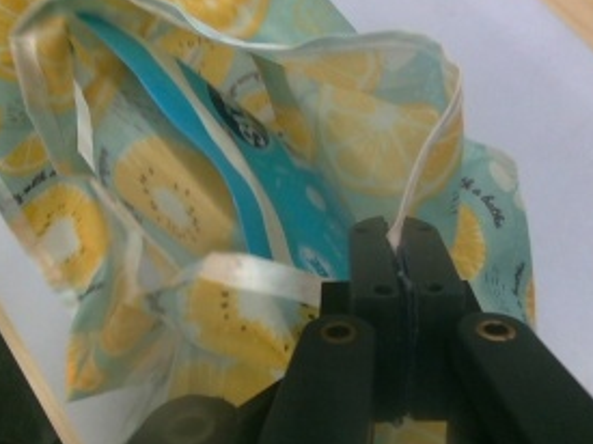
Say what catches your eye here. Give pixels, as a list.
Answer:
- blue pack (296, 199)

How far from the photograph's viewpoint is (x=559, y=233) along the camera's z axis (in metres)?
0.330

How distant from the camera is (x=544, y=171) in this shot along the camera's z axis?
342 mm

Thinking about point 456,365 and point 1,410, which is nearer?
point 456,365

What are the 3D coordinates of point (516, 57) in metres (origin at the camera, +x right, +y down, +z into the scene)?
(0.179, -0.135, 0.365)

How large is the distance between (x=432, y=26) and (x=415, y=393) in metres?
0.373

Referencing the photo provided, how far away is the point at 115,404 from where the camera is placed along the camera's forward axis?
14.36 inches

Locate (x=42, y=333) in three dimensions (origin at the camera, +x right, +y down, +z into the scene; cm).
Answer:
(-19.9, 8.8, 39.1)

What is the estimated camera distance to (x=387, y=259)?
9.1 centimetres

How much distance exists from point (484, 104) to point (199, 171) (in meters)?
0.296

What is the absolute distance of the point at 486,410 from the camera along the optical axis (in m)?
0.058

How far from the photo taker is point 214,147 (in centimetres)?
12.4

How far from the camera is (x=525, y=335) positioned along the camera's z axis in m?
0.066

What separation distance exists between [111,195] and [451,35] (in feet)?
1.080

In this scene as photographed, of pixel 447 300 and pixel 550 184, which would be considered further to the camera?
pixel 550 184

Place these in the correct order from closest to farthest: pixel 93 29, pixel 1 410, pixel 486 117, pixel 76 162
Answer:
pixel 93 29
pixel 76 162
pixel 486 117
pixel 1 410

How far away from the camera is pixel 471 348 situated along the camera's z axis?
0.065 metres
